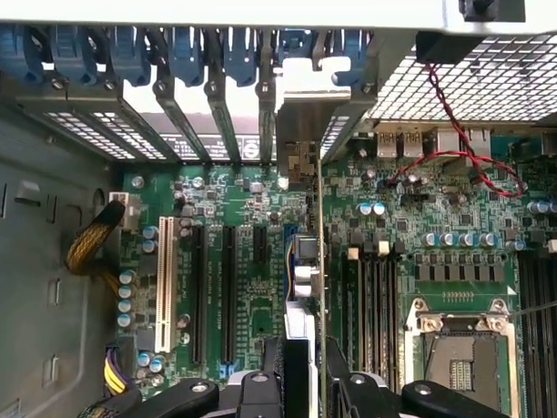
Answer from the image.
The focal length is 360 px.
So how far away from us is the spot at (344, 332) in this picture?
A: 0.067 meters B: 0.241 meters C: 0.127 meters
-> B
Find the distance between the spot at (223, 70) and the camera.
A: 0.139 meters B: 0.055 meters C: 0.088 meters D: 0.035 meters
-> A
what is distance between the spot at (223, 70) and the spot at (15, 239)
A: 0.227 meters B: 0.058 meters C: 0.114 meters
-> C
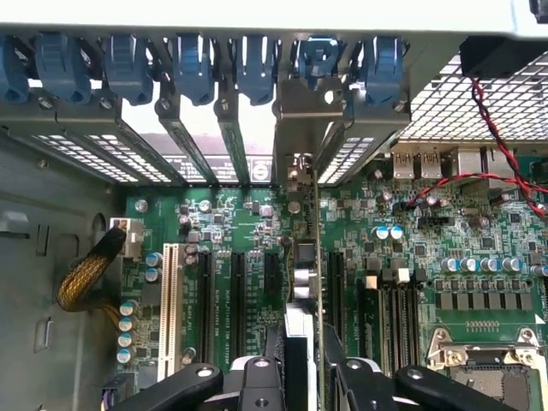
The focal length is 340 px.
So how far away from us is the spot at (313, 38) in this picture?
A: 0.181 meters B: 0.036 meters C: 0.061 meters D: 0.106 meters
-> D
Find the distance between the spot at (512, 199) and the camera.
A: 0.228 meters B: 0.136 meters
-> A
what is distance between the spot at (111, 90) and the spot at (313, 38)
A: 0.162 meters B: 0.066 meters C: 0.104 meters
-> B
